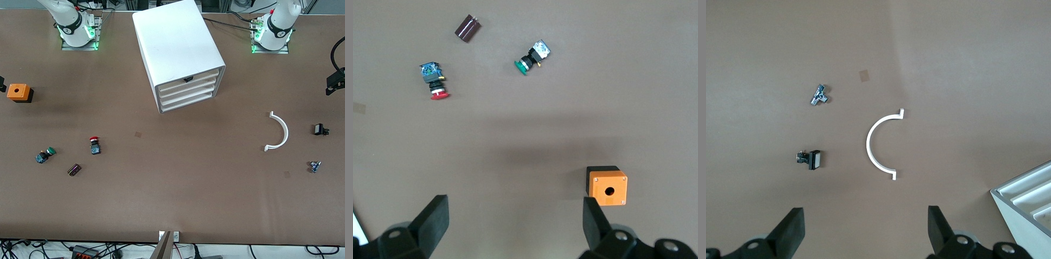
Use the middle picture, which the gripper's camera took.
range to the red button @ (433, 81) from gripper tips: 16.6 inches
